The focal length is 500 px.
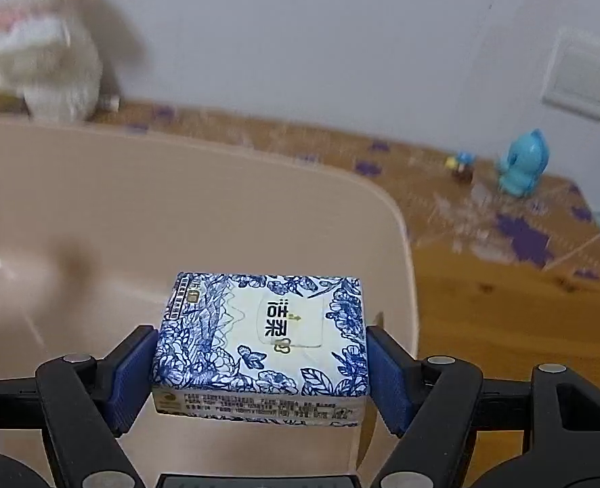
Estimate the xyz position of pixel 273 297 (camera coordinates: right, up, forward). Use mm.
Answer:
(-7, -15, 140)

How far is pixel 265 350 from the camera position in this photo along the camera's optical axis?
0.128 meters

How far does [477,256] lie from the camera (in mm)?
418

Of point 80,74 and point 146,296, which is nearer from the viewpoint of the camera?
point 146,296

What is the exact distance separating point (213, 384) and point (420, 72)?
0.485m

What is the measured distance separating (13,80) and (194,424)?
390mm

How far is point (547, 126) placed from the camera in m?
0.538

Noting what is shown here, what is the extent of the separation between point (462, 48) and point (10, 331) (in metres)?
0.500

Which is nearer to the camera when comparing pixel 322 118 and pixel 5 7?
pixel 5 7

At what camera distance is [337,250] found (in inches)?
10.99

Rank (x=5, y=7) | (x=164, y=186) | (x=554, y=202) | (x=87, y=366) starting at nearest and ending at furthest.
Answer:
(x=87, y=366) < (x=164, y=186) < (x=5, y=7) < (x=554, y=202)

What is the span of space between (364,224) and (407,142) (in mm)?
346

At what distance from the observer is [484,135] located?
557mm

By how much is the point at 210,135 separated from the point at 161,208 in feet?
0.847

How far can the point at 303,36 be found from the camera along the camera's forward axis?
0.514 meters

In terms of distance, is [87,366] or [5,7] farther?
[5,7]

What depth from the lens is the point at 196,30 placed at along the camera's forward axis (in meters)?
0.521

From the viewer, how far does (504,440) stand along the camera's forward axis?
27.4 cm

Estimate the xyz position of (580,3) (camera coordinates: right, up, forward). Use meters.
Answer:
(0.312, 0.254, 0.444)

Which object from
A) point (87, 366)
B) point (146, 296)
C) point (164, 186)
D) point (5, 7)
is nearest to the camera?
point (87, 366)

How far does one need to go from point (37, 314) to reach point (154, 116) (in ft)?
1.042

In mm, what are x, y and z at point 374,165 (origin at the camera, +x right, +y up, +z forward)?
(77, 80, 518)

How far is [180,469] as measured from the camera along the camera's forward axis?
0.730ft
